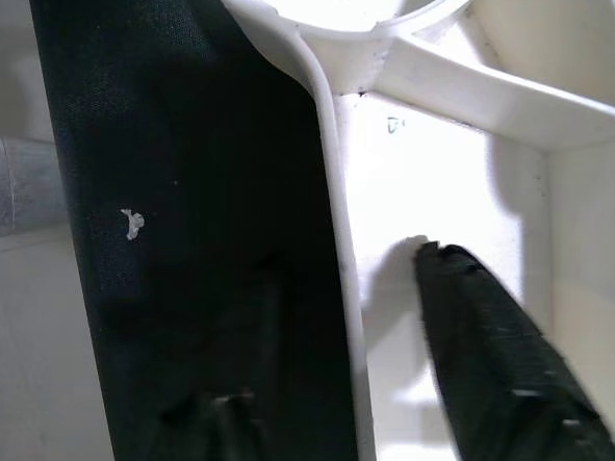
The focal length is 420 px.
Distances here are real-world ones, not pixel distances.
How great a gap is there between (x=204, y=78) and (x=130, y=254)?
0.050 meters

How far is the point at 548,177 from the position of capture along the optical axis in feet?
0.421

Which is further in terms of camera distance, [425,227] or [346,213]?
[425,227]

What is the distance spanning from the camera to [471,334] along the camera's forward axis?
0.070 m

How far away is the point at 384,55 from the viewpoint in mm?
92

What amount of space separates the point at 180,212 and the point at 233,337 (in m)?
0.048

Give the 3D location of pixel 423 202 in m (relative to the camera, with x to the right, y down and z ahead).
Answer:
(0.032, -0.008, 0.117)

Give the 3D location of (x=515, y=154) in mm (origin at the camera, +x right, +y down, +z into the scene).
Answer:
(62, -23, 124)

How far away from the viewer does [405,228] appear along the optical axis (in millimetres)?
115

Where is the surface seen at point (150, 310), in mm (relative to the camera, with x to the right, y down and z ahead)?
(-41, 21, 112)

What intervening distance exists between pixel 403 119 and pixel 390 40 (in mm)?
31

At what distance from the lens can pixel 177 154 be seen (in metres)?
0.110

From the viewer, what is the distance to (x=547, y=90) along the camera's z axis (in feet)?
0.332

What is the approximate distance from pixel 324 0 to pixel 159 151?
6.2 centimetres

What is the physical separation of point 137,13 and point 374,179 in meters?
0.076

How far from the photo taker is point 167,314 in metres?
0.112

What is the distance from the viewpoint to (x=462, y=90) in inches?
4.15

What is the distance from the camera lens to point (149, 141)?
0.361 feet
